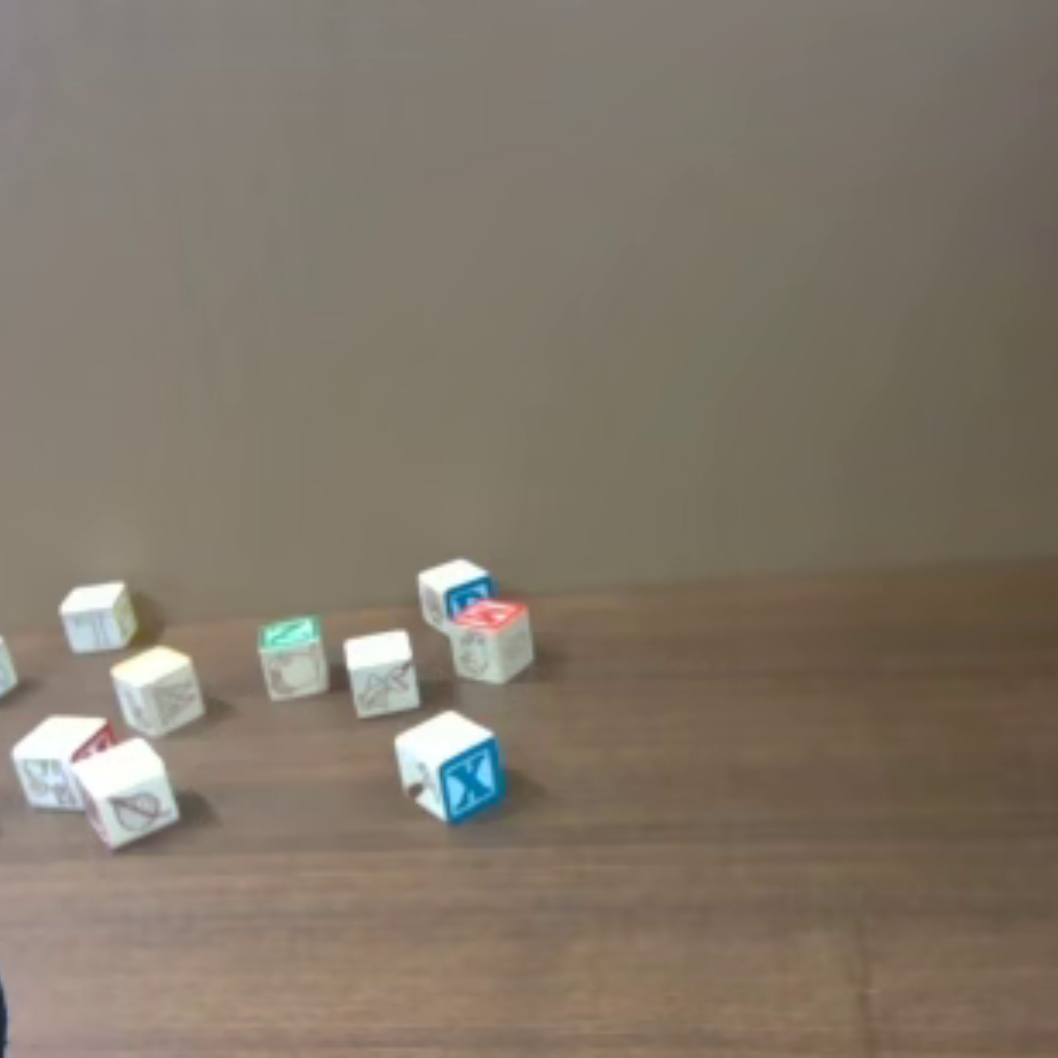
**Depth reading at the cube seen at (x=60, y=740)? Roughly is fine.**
Approximately 0.49m

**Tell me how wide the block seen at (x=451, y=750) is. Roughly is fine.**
Approximately 0.04m

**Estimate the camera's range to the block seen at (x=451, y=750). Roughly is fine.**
Approximately 0.45m

